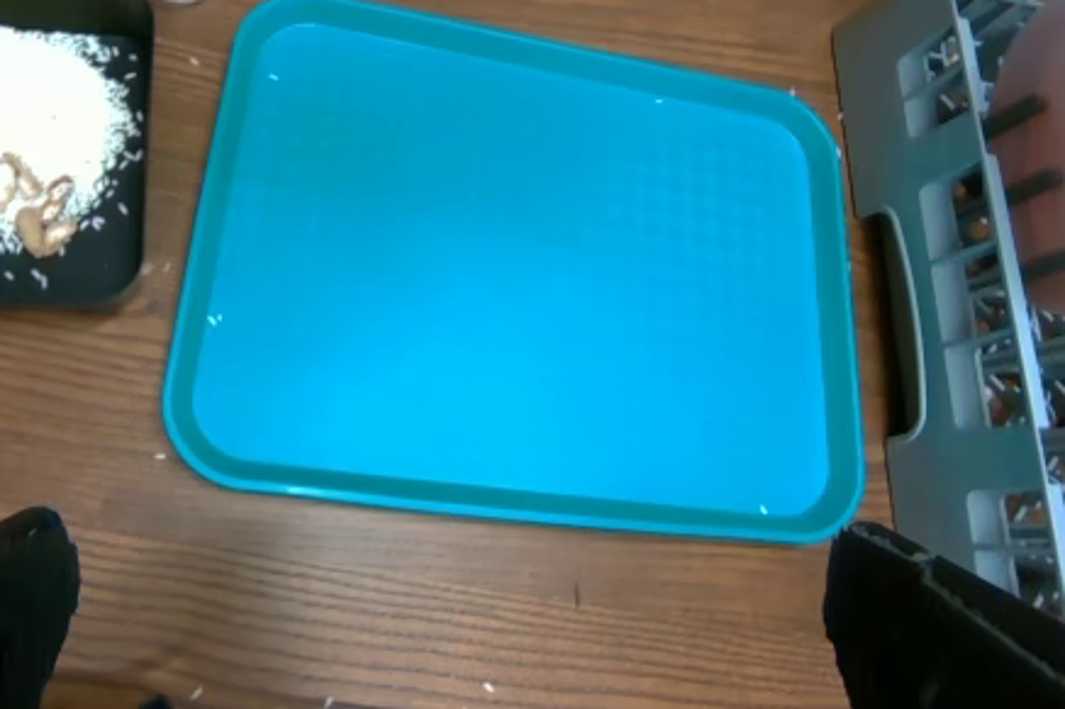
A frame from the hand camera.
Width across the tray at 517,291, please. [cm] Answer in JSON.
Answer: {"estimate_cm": 41.3}
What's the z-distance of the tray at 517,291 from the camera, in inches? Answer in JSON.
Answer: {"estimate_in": 18.9}
